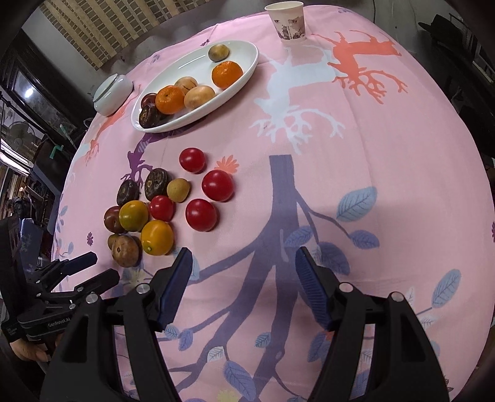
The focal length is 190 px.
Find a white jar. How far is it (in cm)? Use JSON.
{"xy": [116, 88], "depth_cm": 37.1}
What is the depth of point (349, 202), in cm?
15.3
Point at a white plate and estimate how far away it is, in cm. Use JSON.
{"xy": [195, 64], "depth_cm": 32.1}
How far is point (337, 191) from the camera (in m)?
0.161
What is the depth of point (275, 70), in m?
0.242
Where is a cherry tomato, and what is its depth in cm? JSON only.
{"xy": [201, 216], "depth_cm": 17.4}
